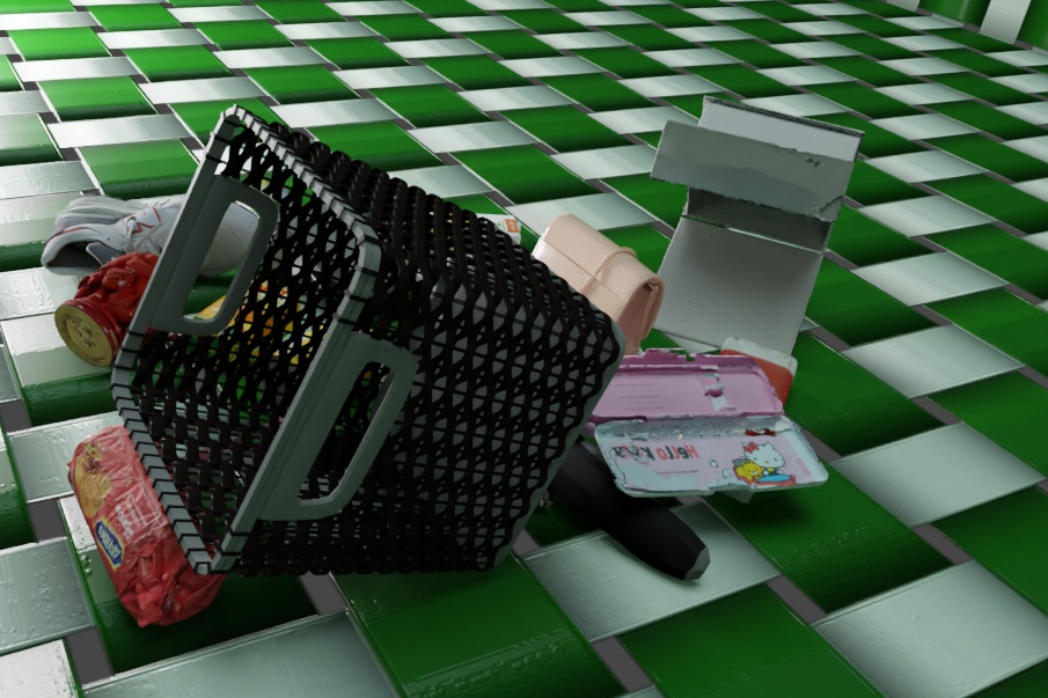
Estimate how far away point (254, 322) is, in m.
1.03
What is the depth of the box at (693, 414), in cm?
89.6
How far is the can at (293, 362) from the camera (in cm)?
97.2
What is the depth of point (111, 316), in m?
0.96
